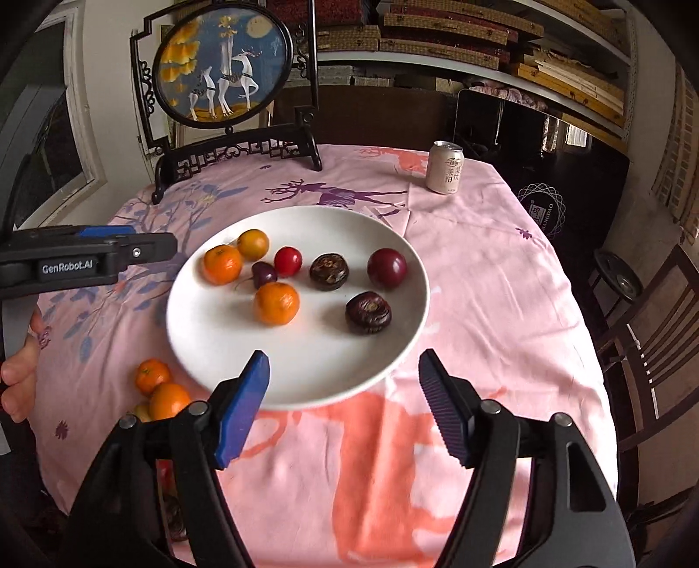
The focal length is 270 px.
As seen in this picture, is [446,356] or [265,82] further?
[265,82]

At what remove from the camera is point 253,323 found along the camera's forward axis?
24.1 cm

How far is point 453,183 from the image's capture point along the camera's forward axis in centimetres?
43.1

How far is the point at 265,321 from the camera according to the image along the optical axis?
8.83 inches

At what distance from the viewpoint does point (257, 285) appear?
259mm

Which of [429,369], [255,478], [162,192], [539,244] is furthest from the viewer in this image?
[162,192]

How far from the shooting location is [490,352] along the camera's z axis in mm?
216

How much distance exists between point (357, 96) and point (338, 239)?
1007 millimetres

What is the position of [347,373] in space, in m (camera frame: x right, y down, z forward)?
(0.001, 0.069, 0.200)

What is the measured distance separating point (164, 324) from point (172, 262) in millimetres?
109

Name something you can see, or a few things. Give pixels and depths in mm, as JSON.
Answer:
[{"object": "white plate", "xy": [219, 345], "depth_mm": 222}, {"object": "drink can", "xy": [444, 167], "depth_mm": 411}, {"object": "black stand", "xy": [225, 74], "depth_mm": 384}]

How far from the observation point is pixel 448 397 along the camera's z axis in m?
0.081

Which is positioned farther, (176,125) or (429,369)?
(176,125)

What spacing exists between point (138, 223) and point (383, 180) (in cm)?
49.6

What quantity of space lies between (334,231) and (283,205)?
12.5 cm

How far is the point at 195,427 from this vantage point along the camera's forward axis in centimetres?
6.3

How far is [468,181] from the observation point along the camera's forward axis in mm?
488

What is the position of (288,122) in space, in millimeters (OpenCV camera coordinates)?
(-275, -782, 1102)
